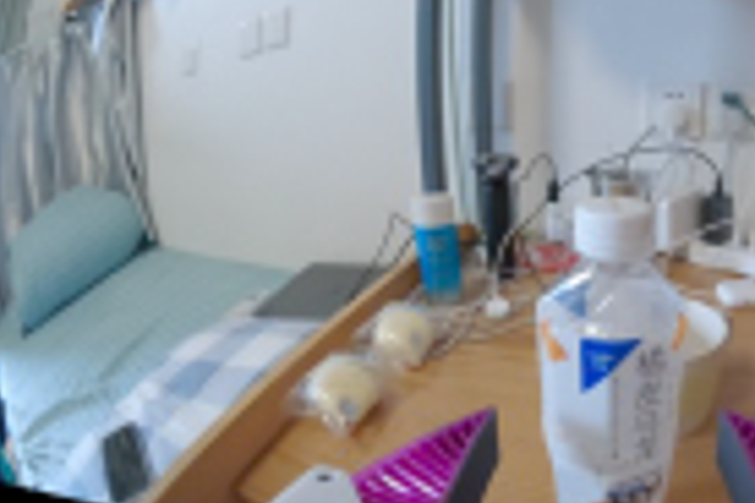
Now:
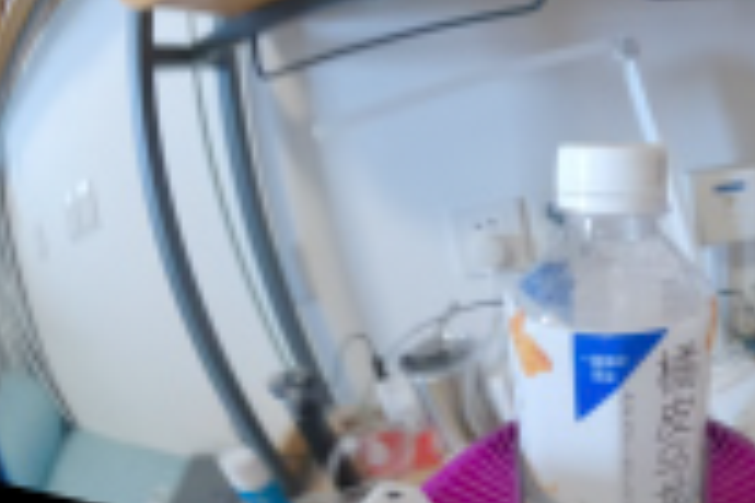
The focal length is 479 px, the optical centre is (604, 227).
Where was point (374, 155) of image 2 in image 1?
[597, 25]
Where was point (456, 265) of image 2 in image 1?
[642, 122]
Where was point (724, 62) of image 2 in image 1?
out of view
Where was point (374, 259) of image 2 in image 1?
[575, 105]
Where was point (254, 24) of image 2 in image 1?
out of view
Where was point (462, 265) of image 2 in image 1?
[646, 123]
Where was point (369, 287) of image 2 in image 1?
[563, 126]
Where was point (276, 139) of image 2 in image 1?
out of view
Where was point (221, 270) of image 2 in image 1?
hidden
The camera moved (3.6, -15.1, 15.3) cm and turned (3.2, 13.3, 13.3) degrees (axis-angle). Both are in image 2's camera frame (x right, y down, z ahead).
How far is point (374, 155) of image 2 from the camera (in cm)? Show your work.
Same point in image 1: (597, 25)
Lens distortion: too large to triangulate
Depth ≈ 49.9 cm
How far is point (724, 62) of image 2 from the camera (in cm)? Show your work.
Same point in image 1: out of view, so can't triangulate
Depth ≈ 52.9 cm
